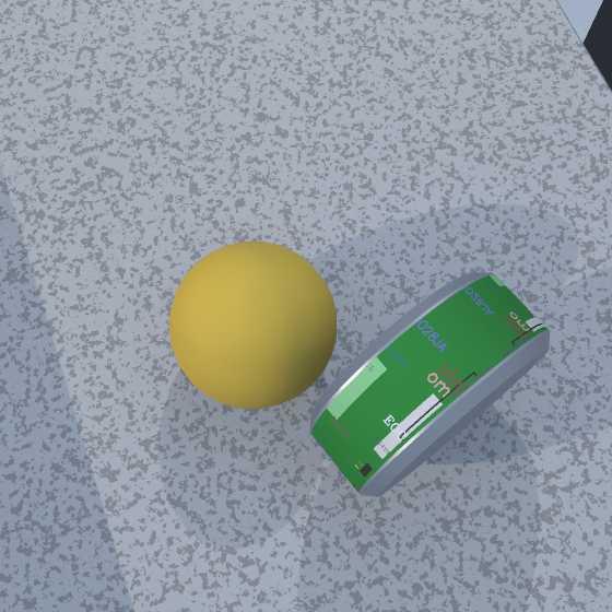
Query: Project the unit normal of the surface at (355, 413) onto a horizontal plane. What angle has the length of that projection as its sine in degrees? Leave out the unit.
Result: 46
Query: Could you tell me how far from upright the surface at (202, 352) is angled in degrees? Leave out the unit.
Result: 41
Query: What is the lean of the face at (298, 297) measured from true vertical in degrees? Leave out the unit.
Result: 54
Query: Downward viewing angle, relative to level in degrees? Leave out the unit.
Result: 71
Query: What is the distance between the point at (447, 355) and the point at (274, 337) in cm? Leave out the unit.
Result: 6.2
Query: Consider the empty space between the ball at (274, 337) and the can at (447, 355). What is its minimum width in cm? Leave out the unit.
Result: 1.1
